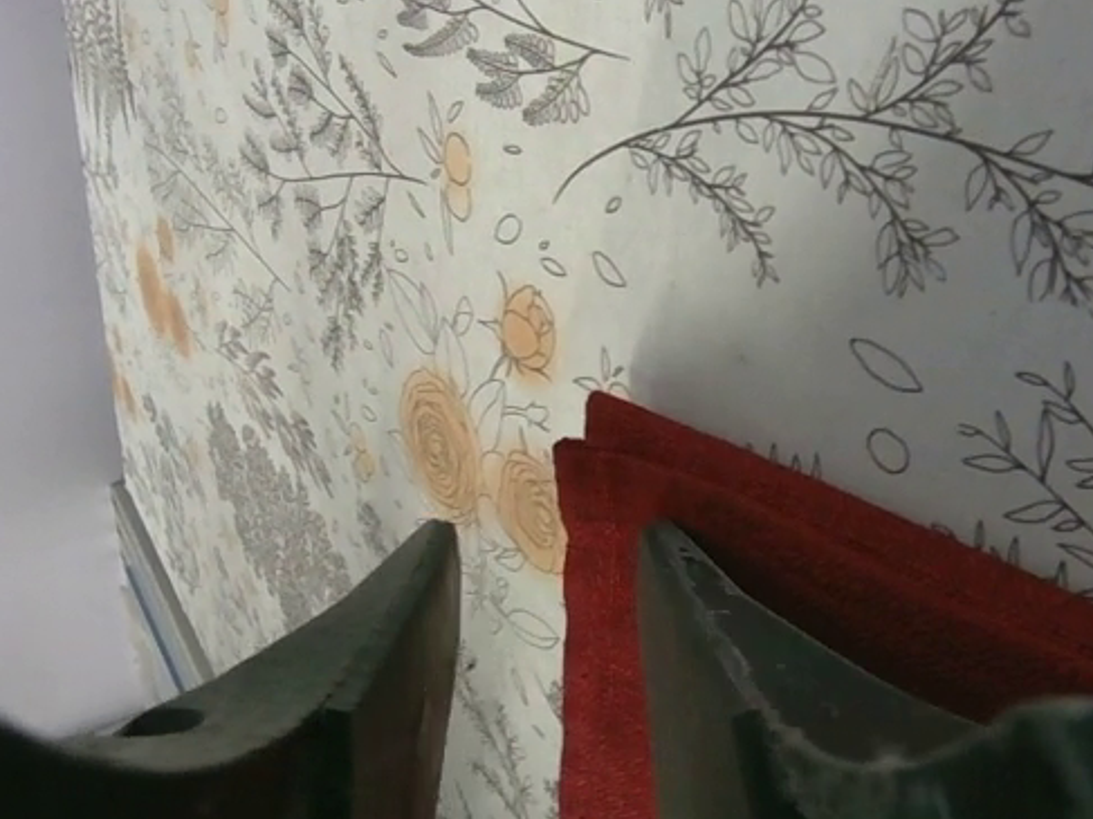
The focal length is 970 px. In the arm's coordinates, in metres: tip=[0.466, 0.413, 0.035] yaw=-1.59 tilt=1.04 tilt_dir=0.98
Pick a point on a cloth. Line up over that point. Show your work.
Cloth: pixel (957, 627)
Where the gripper would land: (617, 510)
Offset right in the picture: about 0.057 m
Offset up in the picture: about 0.008 m, ignoring height (the point only appears below the landing spot because of the viewpoint)
Picture right, in the arm's axes = (cos(yaw), sin(yaw)) = (cos(-1.59), sin(-1.59)) = (-0.019, -1.000)
Picture up, in the arm's axes = (-sin(yaw), cos(yaw)) = (1.000, -0.019)
Move = offset right * picture right + offset up * picture up = 0.057 * (-0.019, -1.000) + 0.008 * (1.000, -0.019) = (0.007, -0.057) m
Target = tip + move = (0.466, 0.413) + (0.007, -0.057) = (0.473, 0.356) m
Length of the move = sqrt(0.007^2 + (-0.057)^2) = 0.057 m
Lined up before moving (within 0.02 m)? 0.057 >= 0.02, so no
